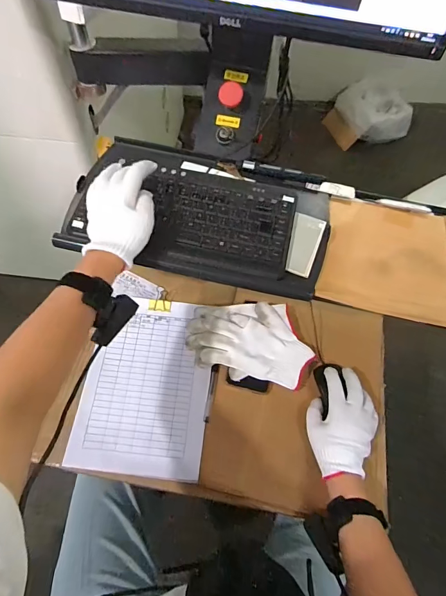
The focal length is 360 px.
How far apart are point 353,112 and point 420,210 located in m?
1.379

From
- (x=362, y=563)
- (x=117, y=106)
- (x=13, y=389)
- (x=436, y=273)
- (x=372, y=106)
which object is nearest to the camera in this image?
(x=13, y=389)

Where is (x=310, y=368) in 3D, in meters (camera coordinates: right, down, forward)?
(0.149, 0.120, 0.611)

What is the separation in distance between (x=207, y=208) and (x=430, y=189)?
4.033 feet

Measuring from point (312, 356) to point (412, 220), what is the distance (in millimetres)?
269

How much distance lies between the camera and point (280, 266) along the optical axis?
1.610 feet

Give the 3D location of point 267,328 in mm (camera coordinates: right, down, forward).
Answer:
(78, 54, 627)

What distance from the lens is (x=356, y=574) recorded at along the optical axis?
418 mm

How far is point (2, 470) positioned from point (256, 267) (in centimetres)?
35.8

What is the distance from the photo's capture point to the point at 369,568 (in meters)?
0.409

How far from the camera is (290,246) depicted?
1.689 feet

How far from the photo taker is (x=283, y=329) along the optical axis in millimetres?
633

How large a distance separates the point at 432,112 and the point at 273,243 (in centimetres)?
155.0

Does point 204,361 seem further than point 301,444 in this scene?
Yes

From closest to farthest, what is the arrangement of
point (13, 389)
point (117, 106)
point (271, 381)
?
1. point (13, 389)
2. point (271, 381)
3. point (117, 106)

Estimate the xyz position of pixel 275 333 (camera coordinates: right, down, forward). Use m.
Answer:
(0.093, 0.062, 0.633)

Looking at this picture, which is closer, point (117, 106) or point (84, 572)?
point (84, 572)

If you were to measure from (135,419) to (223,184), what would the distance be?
40.4 centimetres

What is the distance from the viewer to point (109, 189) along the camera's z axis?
467 millimetres

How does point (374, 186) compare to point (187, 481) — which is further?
point (374, 186)

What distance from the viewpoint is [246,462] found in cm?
55.7

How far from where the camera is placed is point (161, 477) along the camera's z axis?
54.8 cm

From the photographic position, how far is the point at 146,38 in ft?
2.096
